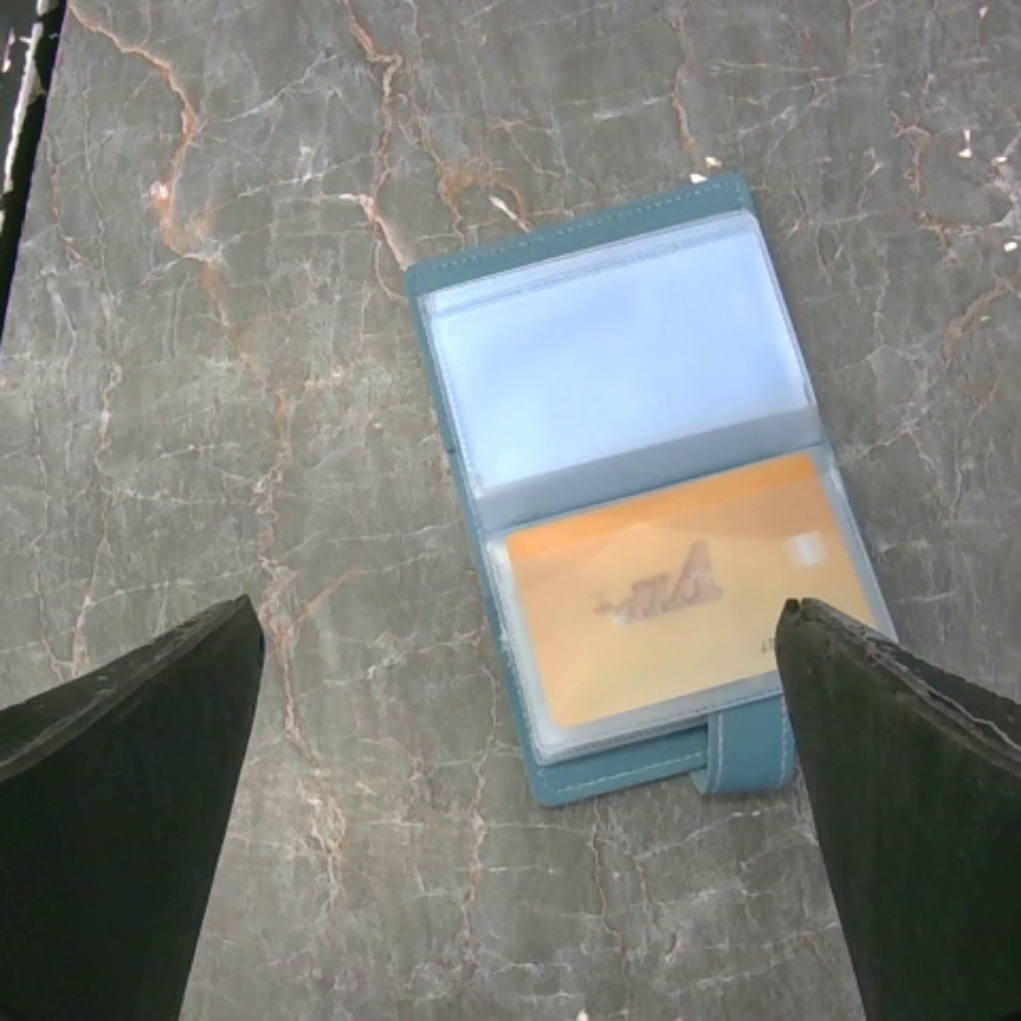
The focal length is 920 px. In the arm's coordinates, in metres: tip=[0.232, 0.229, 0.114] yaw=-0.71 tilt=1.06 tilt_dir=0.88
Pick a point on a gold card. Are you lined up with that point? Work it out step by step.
Gold card: at (658, 579)
Where the gripper would land, going straight down: (531, 639)
Gap right in the picture ≈ 0.033 m
Gap up in the picture ≈ 0.015 m
Picture right, in the arm's axes = (cos(yaw), sin(yaw)) = (cos(-0.71), sin(-0.71)) = (0.758, -0.652)
Picture up, in the arm's axes = (-sin(yaw), cos(yaw)) = (0.652, 0.758)
Move = gap right × picture right + gap up × picture up = 0.033 × (0.758, -0.652) + 0.015 × (0.652, 0.758) = (0.035, -0.010) m
Target = tip + move = (0.232, 0.229) + (0.035, -0.010) = (0.267, 0.219) m
Distance to move = √(0.035² + (-0.010)²) = 0.036 m
Lined up (within 0.02 m)? 0.036 ≥ 0.02, so no
